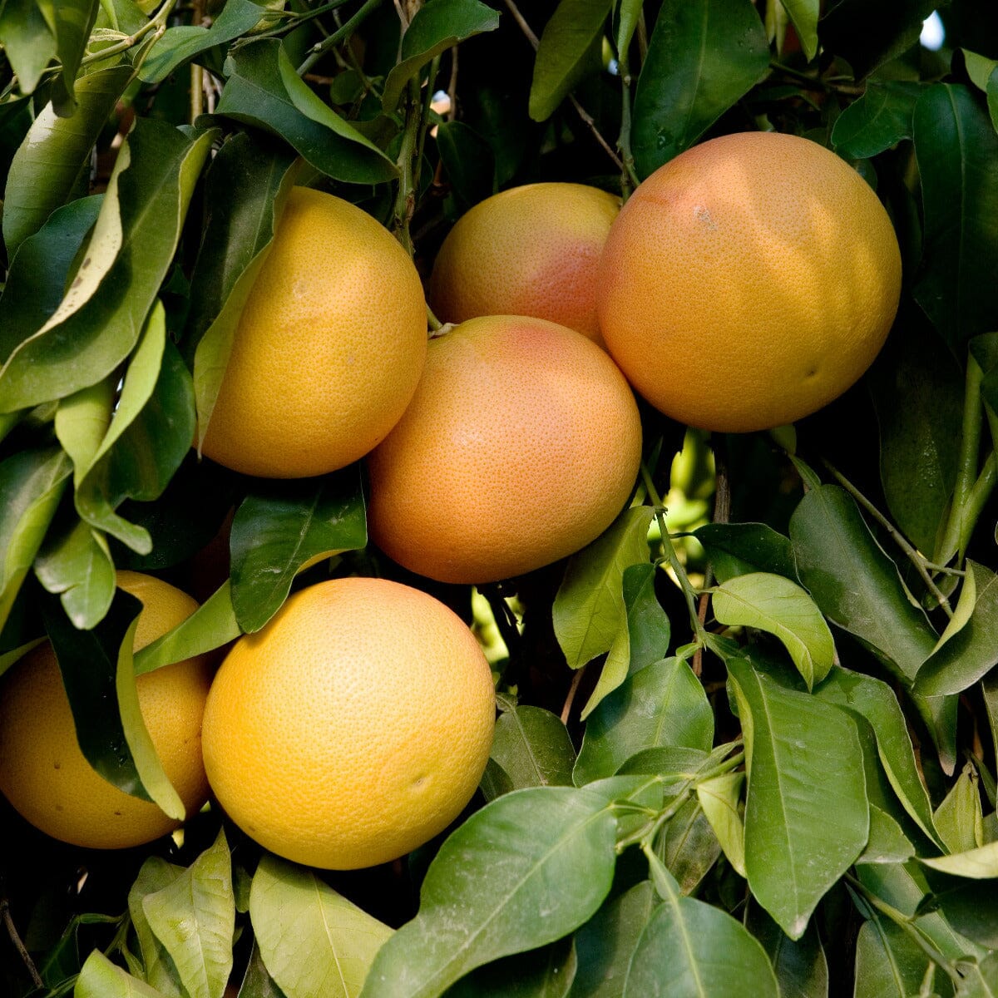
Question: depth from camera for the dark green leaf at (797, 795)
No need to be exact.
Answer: about 58 centimetres

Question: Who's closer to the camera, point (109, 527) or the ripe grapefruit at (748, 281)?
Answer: point (109, 527)

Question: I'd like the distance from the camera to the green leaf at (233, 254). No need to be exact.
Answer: about 59 centimetres

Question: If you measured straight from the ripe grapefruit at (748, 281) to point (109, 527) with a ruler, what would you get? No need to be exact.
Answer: about 26 centimetres

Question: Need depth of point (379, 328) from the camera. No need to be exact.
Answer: about 59 centimetres

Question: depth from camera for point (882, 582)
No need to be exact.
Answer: about 66 centimetres

